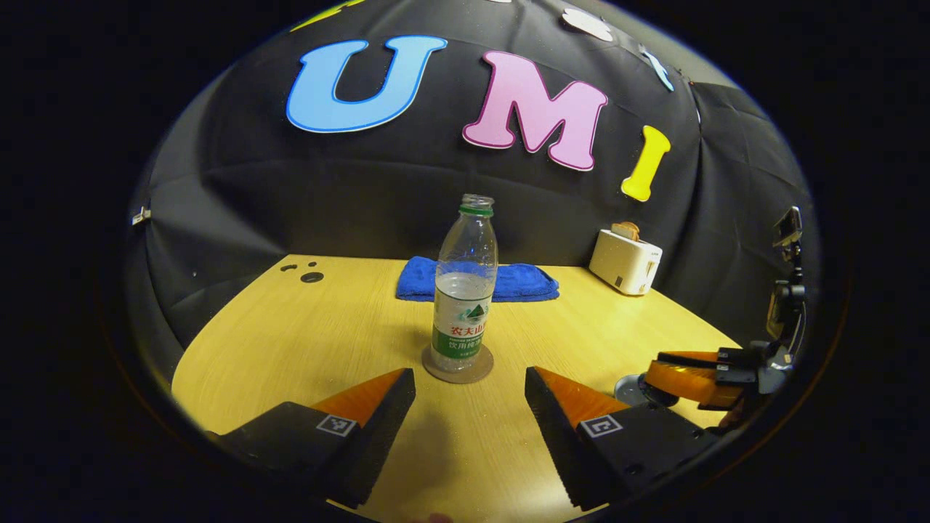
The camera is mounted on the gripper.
Find which of the round coaster at (x=479, y=369) and the bottle at (x=466, y=267) lies farther from the camera. The round coaster
What's the bottle at (x=466, y=267)'s width? Roughly is fine. Say it as you would aloud. Six centimetres
